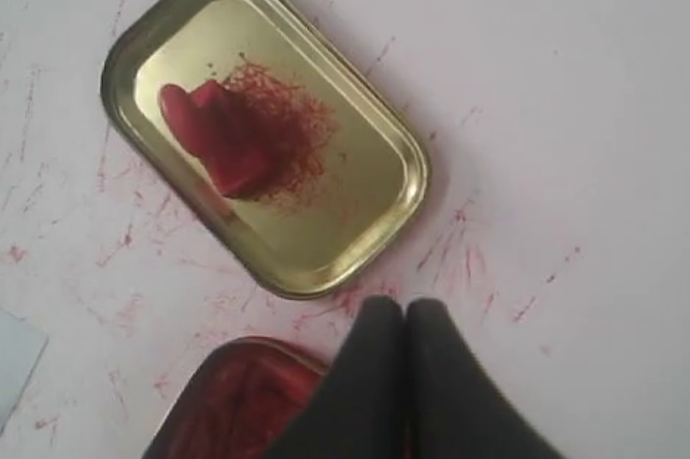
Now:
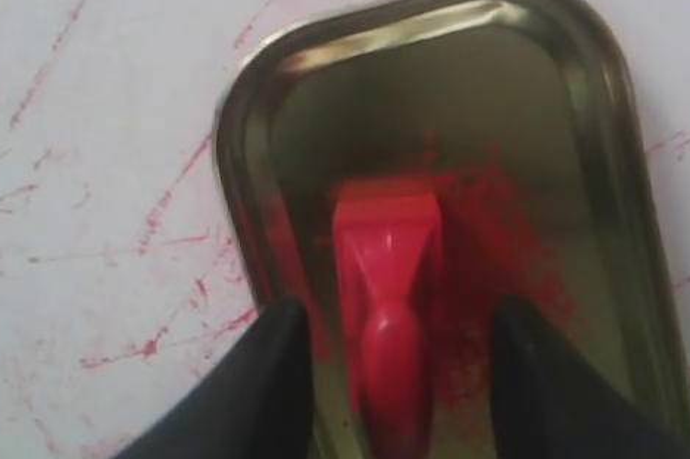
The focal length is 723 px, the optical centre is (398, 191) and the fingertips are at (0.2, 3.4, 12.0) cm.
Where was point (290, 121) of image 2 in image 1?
[140, 88]
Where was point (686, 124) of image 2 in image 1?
out of view
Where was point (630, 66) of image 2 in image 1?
out of view
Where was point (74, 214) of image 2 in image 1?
[63, 189]
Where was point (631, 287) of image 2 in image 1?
[344, 79]
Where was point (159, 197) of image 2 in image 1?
[99, 160]
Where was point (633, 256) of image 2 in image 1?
[334, 63]
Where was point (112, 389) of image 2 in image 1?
[118, 271]
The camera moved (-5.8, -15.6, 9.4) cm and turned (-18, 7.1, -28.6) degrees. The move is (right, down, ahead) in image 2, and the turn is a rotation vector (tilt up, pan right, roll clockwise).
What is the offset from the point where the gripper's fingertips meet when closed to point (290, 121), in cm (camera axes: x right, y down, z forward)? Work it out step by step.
Same point in image 1: (140, 88)
Lens distortion: small
With the camera's turn undone = (140, 88) rotated by (18, -7.1, 28.6) degrees = (155, -331)
Disparity in y = -331 - 121 = -452 px
Pixels from centre = -331 - 191 = -522 px
Depth = (focal length * move down - pixels from centre * move ahead) / disparity = (723 * (-15.6) - (-522) * 9.4) / (-452) = (-11278.8 - (-4906.8)) / (-452) = -6372 / (-452) = 14.1 cm
Right of the camera = (x - centre x) * depth / focal length = (290 - 398) * 14.1 / 723 = -2.1 cm
Down from the camera = (y - centre y) * depth / focal length = (121 - 191) * 14.1 / 723 = -1.4 cm
From the fingertips = (right, down, depth) - fingertips = (-2.1, -1.4, 14.1) - (0.2, 3.4, 12.0) = (-2.3, -4.8, 2.1) cm
Is that point where the fingertips would close? no
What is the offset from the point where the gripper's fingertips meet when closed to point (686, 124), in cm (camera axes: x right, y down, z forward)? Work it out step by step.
Same point in image 1: out of view, so can't triangulate
Estimated depth ≈ 15.2 cm
Right of the camera = (x - centre x) * depth / focal length = (686 - 398) * 15.2 / 723 = 6.1 cm
Down from the camera = (y - centre y) * depth / focal length = (124 - 191) * 15.2 / 723 = -1.4 cm
From the fingertips = (right, down, depth) - fingertips = (6.1, -1.4, 15.2) - (0.2, 3.4, 12.0) = (5.9, -4.8, 3.2) cm
Is that point where the fingertips would close? no
